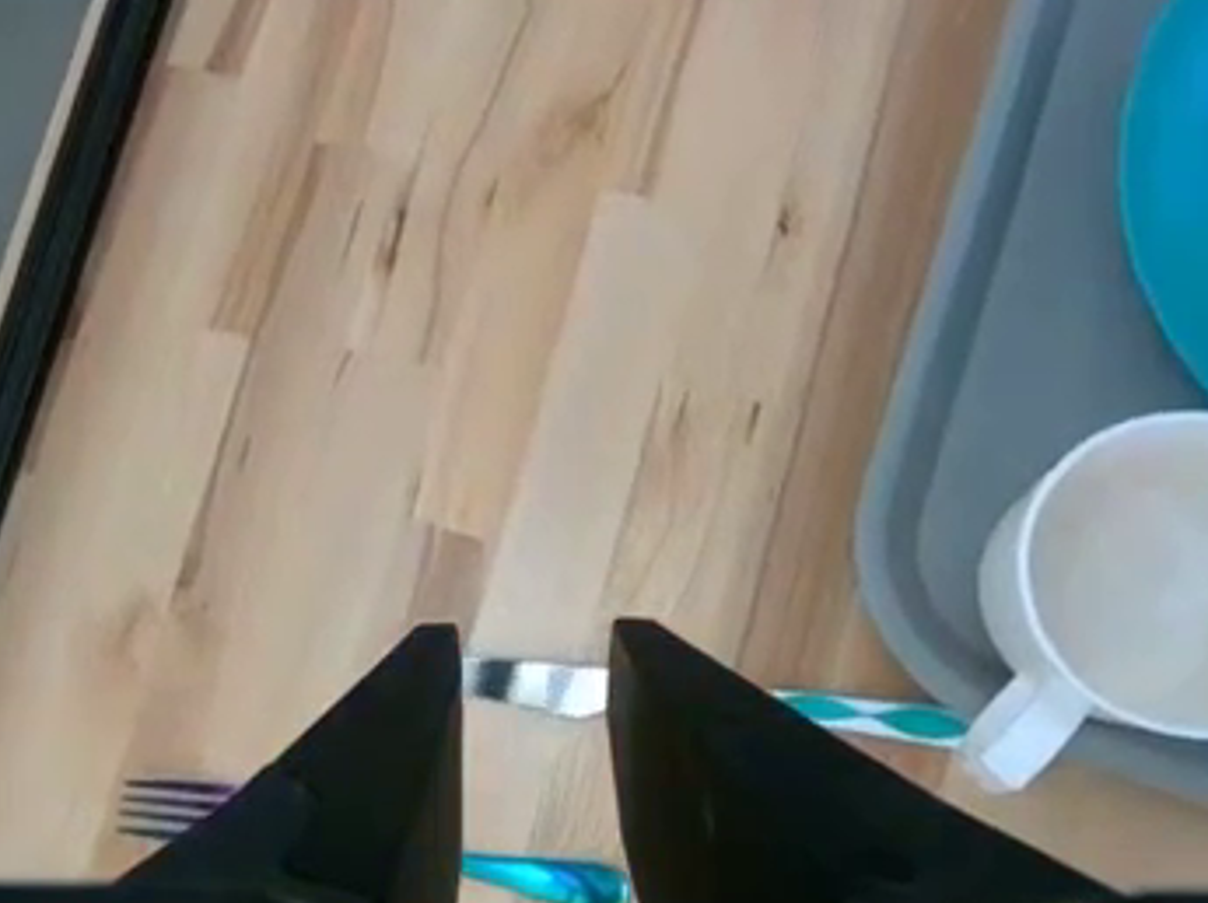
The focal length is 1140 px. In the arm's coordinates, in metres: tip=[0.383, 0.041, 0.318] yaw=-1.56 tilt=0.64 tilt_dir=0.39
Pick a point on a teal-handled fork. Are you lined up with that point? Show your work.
Teal-handled fork: pixel (537, 880)
Spot straight below the gripper: (713, 731)
Error right in the picture ≈ -0.067 m
Error up in the picture ≈ -0.053 m
Picture right, in the arm's axes = (cos(yaw), sin(yaw)) = (cos(-1.56), sin(-1.56)) = (0.011, -1.000)
Picture up, in the arm's axes = (-sin(yaw), cos(yaw)) = (1.000, 0.011)
Move = error right * picture right + error up * picture up = -0.067 * (0.011, -1.000) + (-0.053) * (1.000, 0.011) = (-0.054, 0.066) m
Goal = tip + move = (0.383, 0.041) + (-0.054, 0.066) = (0.329, 0.107) m
Distance to move = sqrt((-0.054)^2 + 0.066^2) = 0.085 m
Lined up (within 0.02 m)? 0.085 >= 0.02, so no
